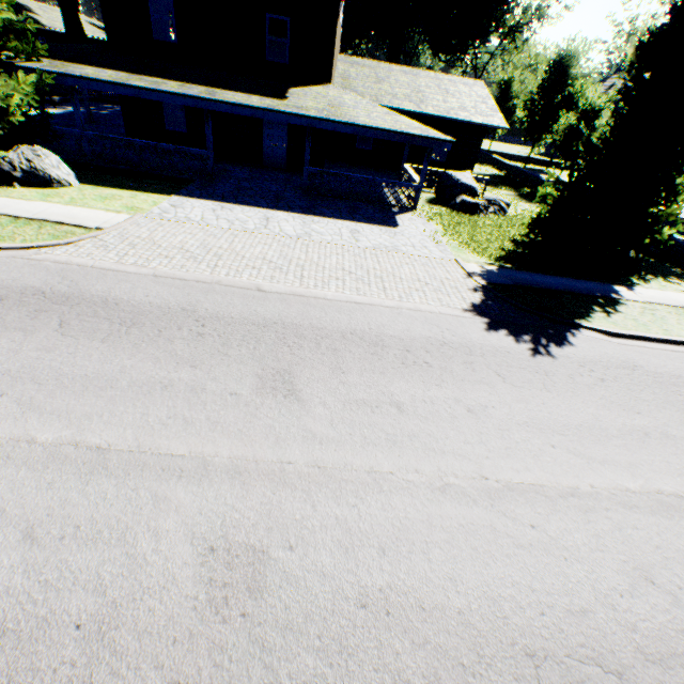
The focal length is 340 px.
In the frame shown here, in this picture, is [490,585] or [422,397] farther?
[422,397]

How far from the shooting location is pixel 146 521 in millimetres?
3676

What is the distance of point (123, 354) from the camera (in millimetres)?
5594

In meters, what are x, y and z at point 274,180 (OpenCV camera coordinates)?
(-3.24, -7.73, 16.33)

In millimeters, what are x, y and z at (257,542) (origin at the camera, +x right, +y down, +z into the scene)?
(-911, 2149, 3668)

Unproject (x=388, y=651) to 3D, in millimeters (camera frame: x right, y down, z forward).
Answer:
(423, 2813, 3109)

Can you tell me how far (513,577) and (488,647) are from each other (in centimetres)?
78

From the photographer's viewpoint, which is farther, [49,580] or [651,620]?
[651,620]

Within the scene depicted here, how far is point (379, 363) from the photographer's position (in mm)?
6363

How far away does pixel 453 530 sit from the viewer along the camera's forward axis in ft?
13.4

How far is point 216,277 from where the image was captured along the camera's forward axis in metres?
8.03

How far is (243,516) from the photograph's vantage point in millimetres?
3857

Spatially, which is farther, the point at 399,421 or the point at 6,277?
the point at 6,277

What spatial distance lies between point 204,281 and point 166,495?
511 cm

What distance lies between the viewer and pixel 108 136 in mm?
13695

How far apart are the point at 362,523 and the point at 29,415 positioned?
14.8ft

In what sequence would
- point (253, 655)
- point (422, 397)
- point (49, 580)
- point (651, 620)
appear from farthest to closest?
point (422, 397) → point (651, 620) → point (49, 580) → point (253, 655)

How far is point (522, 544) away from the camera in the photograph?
13.3 feet

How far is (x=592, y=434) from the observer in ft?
18.7

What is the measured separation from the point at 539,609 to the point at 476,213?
16.2m

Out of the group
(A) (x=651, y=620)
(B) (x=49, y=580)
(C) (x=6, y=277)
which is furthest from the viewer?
(C) (x=6, y=277)

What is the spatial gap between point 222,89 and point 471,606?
17.2 metres

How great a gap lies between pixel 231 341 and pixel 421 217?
11.4 metres
